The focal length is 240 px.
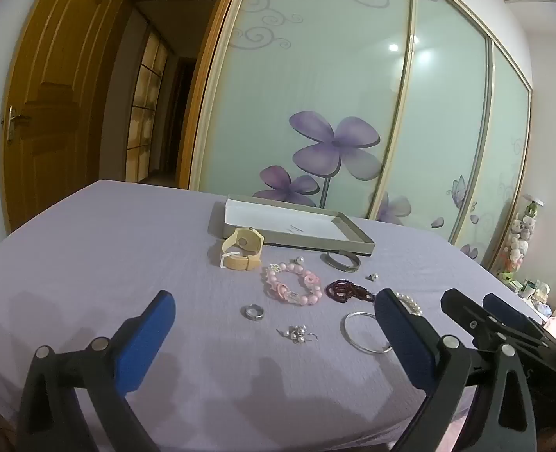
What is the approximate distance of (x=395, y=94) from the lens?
2.933ft

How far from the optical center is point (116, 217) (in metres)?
0.37

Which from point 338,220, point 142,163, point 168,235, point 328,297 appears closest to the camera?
point 328,297

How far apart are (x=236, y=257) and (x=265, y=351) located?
0.14 meters

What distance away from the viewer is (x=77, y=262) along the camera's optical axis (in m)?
0.23

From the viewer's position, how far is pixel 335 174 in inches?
39.67

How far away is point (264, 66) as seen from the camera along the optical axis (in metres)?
0.78

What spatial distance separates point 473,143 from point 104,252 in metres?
1.80

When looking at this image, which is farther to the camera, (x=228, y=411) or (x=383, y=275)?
(x=383, y=275)

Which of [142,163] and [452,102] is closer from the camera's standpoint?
[452,102]

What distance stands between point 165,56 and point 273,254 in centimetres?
364.4

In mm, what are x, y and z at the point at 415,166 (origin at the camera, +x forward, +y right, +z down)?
(1079, 716, -310)

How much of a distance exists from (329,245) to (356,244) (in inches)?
2.16

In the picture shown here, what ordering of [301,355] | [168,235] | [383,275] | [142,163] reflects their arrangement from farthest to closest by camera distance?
[142,163], [383,275], [168,235], [301,355]

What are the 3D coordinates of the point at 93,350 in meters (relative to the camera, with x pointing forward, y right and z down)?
(0.056, -0.063, 0.043)

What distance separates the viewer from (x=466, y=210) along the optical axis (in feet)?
4.11

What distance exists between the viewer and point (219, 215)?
493 millimetres

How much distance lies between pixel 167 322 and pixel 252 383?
11.7cm

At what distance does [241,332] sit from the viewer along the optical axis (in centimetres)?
21.8

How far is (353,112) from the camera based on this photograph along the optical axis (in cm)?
90.8

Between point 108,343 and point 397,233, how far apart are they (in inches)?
28.86

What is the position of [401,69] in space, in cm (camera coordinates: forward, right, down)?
(84.5, 58.5, -74.1)

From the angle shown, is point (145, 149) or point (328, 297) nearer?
point (328, 297)
